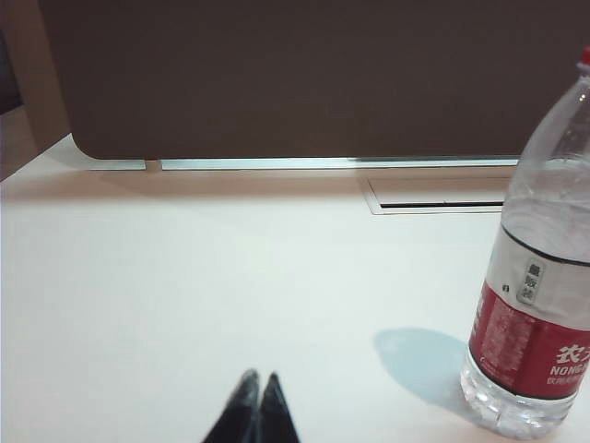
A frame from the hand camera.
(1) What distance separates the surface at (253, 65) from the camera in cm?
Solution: 54.5 cm
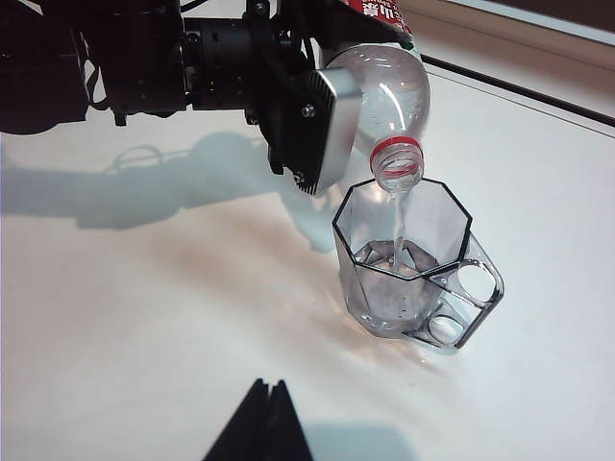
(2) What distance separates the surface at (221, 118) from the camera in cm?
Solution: 48.9 cm
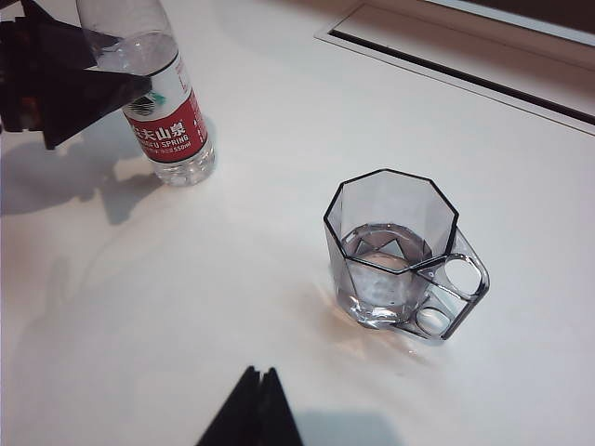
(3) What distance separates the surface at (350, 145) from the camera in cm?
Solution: 44.9 cm
